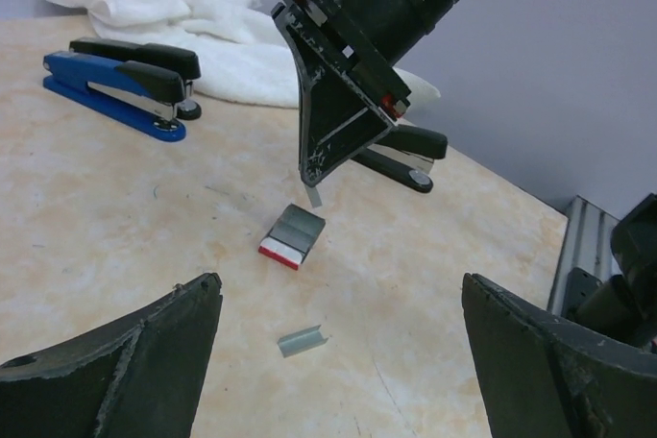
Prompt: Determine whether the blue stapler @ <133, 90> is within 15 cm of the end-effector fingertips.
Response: no

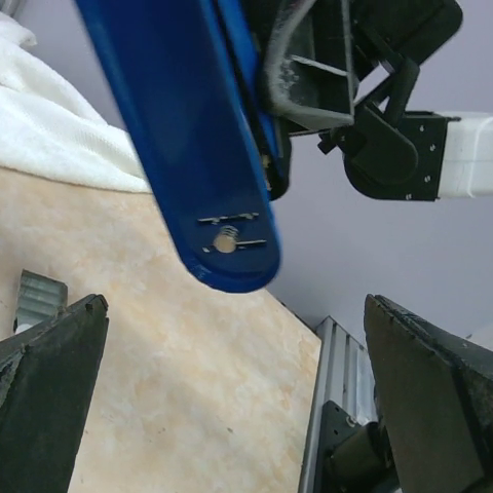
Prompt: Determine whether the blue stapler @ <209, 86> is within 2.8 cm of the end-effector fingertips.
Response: no

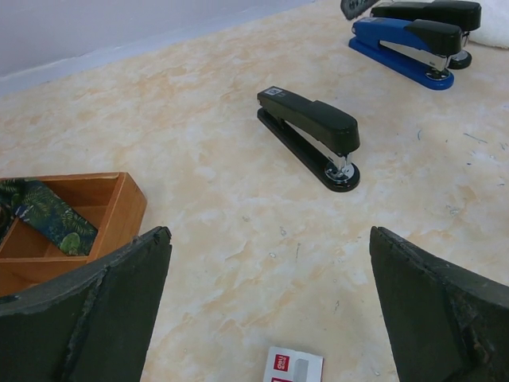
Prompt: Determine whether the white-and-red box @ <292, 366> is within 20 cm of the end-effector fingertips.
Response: yes

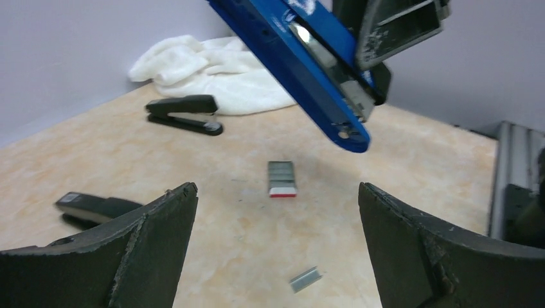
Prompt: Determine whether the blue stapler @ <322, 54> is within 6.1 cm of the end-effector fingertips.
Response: no

